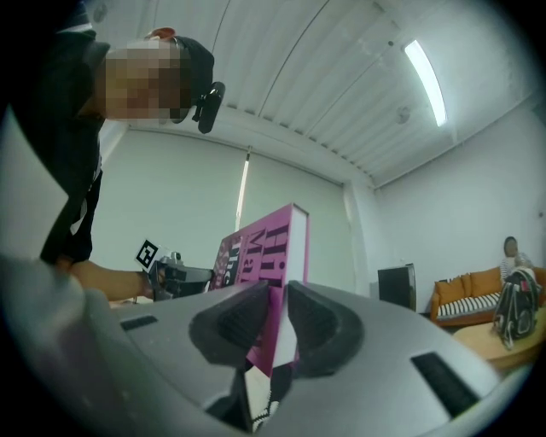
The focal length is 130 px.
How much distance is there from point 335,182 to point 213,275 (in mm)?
2333

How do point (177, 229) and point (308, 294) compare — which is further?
point (177, 229)

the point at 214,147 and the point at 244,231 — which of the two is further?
the point at 214,147

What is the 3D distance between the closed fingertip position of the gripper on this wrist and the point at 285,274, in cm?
1.6

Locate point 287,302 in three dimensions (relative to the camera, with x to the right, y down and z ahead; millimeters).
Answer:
(11, 78, 104)

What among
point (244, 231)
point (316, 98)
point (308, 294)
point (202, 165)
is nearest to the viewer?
point (308, 294)

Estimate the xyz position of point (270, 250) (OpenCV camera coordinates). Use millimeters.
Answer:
(-6, 34, 129)

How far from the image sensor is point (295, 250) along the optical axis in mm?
120

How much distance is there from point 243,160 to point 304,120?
85.8cm

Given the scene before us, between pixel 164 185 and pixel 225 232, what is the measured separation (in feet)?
3.090

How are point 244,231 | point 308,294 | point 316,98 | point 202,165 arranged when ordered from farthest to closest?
point 202,165 → point 316,98 → point 244,231 → point 308,294

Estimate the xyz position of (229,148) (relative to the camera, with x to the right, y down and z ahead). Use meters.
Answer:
(-0.612, -0.897, 1.541)

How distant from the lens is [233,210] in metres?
1.167

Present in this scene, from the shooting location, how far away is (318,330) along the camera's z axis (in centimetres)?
6.8

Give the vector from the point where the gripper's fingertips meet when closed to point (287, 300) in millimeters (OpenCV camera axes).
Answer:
(17, 22, -2)

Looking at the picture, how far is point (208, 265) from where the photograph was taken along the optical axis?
914mm

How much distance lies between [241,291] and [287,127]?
5.619 ft

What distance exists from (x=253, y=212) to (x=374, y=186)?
8.038ft

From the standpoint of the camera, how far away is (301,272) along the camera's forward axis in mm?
116

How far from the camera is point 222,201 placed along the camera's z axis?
121.1cm

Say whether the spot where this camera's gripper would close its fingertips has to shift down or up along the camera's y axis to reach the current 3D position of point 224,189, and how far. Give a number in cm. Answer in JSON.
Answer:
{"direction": "up", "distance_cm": 34.3}

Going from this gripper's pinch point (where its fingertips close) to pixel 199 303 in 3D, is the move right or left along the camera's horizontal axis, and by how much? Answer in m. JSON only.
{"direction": "left", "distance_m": 0.042}

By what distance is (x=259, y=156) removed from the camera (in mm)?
1499

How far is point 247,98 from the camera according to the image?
1.102m

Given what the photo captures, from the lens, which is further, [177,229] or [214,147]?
[214,147]

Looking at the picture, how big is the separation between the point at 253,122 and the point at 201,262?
1553mm

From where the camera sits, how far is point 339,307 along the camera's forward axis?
66mm
